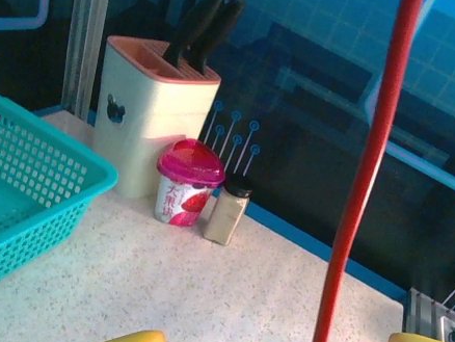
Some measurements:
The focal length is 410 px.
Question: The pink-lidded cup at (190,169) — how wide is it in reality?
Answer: 8.6 centimetres

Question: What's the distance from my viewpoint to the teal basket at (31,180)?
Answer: 51.6 centimetres

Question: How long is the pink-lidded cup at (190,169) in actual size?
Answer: 13.0 centimetres

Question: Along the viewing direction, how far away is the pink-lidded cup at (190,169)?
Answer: 55.0 centimetres

